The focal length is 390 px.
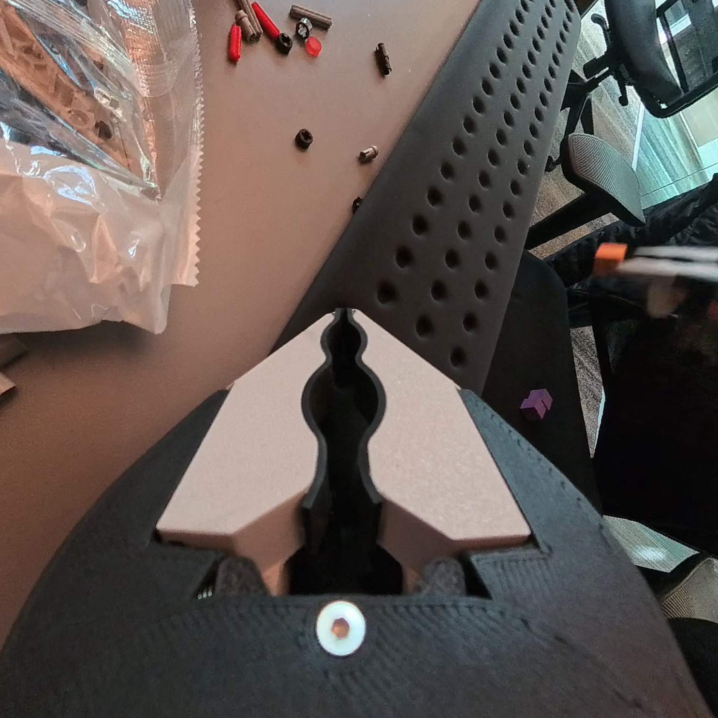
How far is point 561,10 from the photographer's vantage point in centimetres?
35.2

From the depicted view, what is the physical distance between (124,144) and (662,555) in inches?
96.38

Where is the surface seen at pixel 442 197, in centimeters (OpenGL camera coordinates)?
(4.2, 8.2, -19.7)

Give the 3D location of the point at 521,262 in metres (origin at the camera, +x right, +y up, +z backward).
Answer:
(0.281, 0.168, -0.685)

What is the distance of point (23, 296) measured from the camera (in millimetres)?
91

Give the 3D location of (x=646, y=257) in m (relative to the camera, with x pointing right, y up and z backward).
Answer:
(0.333, 0.118, -0.466)

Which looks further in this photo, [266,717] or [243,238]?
[243,238]

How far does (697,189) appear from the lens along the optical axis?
0.746 metres

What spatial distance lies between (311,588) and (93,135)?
0.157 m

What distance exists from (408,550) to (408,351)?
54 millimetres

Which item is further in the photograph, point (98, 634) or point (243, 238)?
point (243, 238)

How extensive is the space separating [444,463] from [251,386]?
49mm

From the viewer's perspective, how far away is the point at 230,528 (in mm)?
64

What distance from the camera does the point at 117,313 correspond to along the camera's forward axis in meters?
0.105

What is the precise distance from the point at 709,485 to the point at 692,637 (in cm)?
43.0

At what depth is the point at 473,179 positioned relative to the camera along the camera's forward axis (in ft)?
0.703

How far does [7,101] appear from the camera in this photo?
0.319ft

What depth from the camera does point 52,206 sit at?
92 millimetres

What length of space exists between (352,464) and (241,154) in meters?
0.134

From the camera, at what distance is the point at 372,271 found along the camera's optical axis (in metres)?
0.165
